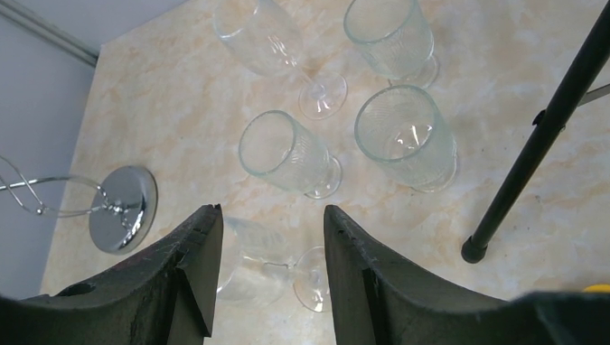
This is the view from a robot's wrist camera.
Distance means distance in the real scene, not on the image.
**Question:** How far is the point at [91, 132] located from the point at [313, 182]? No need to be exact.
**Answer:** 58 centimeters

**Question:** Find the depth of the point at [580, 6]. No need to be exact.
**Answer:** 38 centimeters

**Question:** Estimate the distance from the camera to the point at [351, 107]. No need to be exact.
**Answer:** 48 centimeters

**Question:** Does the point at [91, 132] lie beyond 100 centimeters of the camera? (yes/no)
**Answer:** no

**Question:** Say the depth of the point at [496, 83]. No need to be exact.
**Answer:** 40 centimeters

